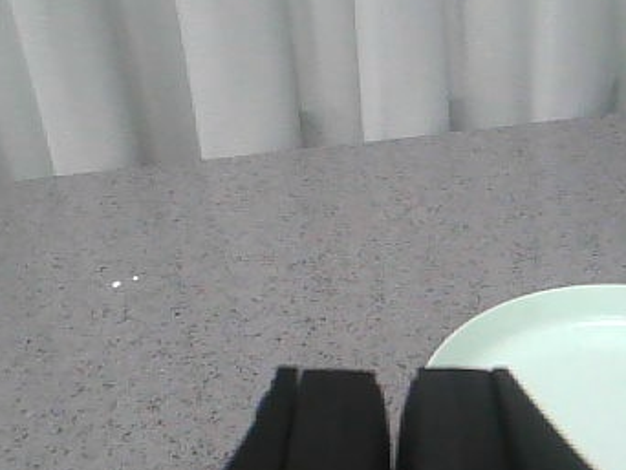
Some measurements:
What distance separates point [575, 209] from the camera? Roughly 57.4 cm.
is point [619, 240] nearer to camera compared to point [383, 200] Yes.
Is point [520, 81] set back farther from the camera than point [484, 198]? Yes.
What depth would a depth sensor at the camera report for point [205, 295]? Roughly 54.5 cm.
For this image, determine the depth of point [79, 315]. Roughly 54.4 cm.
Please determine how far apart point [205, 295] and point [484, 198] are. Roughly 19.9 cm.
